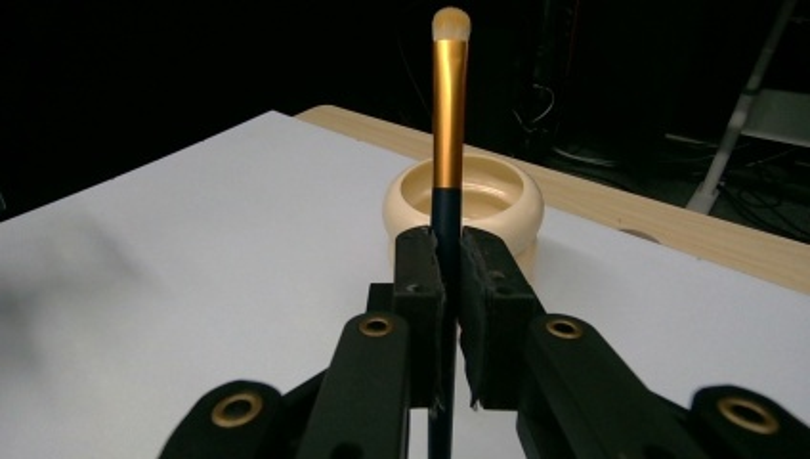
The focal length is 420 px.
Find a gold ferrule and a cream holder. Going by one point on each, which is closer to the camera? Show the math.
Gold ferrule: pixel (447, 48), depth ~ 8.1 cm
Cream holder: pixel (501, 196), depth ~ 30.4 cm
Comparison: 8.1 < 30.4
Closer to the camera: gold ferrule
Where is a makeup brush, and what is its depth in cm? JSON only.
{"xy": [451, 20], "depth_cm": 8.0}
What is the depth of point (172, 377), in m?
0.289
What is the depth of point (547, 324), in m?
0.067
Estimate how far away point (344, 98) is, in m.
1.275
